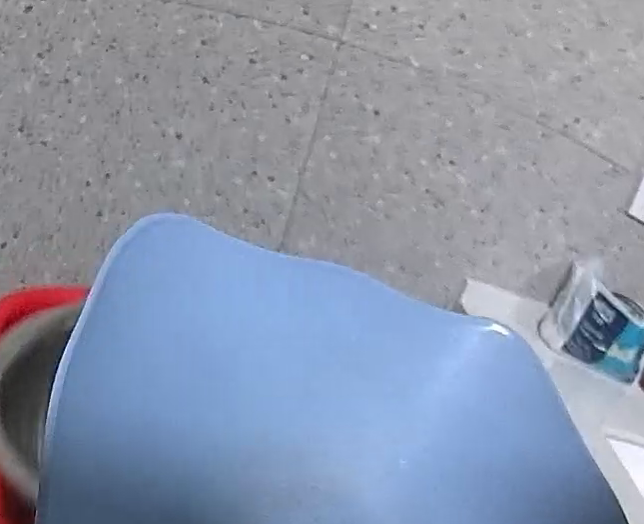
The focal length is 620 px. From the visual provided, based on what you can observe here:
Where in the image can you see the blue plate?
(323, 476)

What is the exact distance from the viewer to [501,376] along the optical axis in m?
0.28

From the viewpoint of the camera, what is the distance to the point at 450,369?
0.900 feet

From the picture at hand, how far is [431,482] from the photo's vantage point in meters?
0.25

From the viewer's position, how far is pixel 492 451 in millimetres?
263
